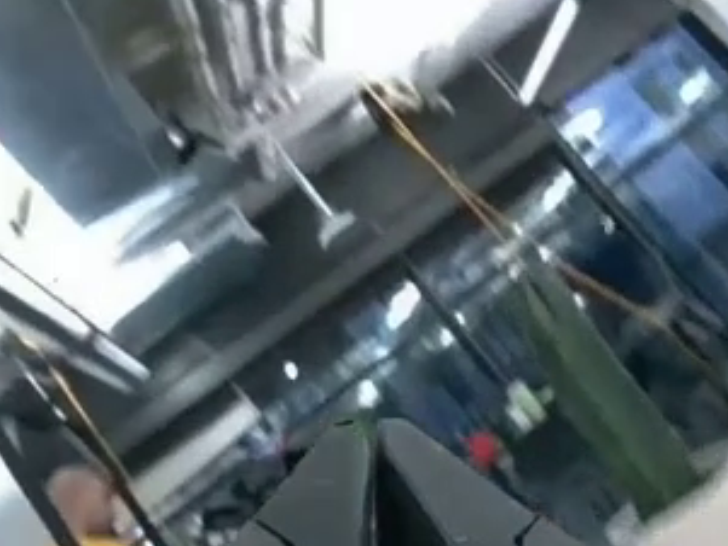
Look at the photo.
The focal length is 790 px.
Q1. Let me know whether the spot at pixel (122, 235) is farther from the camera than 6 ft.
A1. Yes

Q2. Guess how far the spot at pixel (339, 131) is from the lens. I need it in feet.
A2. 17.2 ft

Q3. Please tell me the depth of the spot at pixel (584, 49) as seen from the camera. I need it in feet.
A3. 17.7 ft

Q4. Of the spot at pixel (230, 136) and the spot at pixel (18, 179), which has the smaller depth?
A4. The spot at pixel (18, 179)

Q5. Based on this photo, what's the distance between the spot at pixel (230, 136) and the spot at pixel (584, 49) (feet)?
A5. 8.4 ft

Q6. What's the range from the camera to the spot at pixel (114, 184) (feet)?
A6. 12.8 ft

